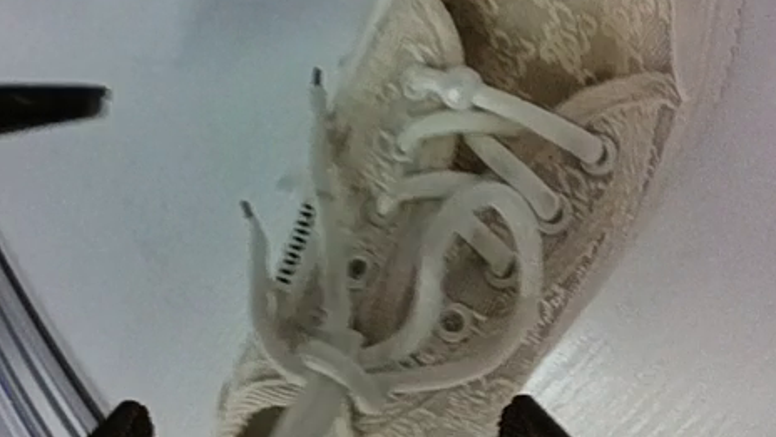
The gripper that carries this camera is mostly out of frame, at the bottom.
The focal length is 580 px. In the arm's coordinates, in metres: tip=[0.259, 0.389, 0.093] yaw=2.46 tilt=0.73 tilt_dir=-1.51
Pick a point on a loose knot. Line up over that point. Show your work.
Loose knot: pixel (343, 357)
Where the gripper would land: (418, 365)
Error right in the picture ≈ -0.016 m
Error up in the picture ≈ 0.002 m
Picture right, in the arm's axes = (cos(yaw), sin(yaw)) = (cos(2.46), sin(2.46)) = (-0.777, 0.630)
Picture up, in the arm's axes = (-sin(yaw), cos(yaw)) = (-0.630, -0.777)
Move = error right × picture right + error up × picture up = -0.016 × (-0.777, 0.630) + 0.002 × (-0.630, -0.777) = (0.011, -0.012) m
Goal = tip + move = (0.259, 0.389) + (0.011, -0.012) = (0.270, 0.377) m
Length of the move = √(0.011² + (-0.012)²) = 0.016 m
Lined up before the move (within 0.02 m)? 0.016 < 0.02, so yes
